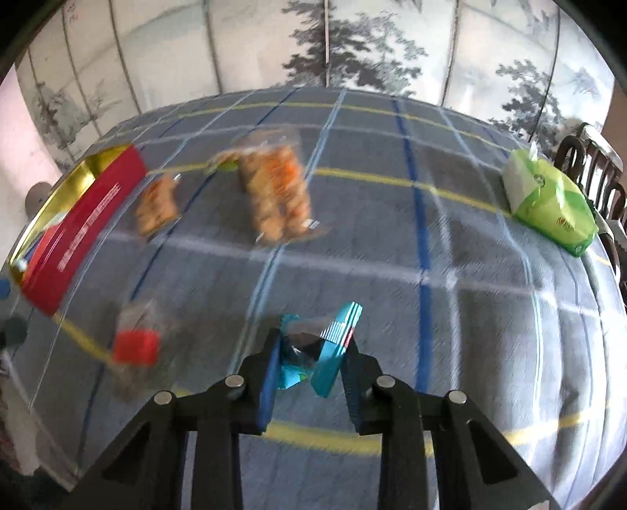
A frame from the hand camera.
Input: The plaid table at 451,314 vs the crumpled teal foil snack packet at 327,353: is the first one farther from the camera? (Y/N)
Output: Y
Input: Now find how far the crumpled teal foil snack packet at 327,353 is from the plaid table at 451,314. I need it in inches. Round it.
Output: About 4 inches.
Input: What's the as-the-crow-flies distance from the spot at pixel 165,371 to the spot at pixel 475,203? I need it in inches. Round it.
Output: Roughly 12 inches.
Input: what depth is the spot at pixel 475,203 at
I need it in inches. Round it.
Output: 8 inches.
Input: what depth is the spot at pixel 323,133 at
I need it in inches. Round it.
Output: It's about 11 inches away.
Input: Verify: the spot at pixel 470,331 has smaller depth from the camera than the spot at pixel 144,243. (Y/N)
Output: Y
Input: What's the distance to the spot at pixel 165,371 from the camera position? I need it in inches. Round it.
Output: Roughly 5 inches.
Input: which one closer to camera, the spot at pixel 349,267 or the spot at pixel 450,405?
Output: That would be the spot at pixel 450,405.
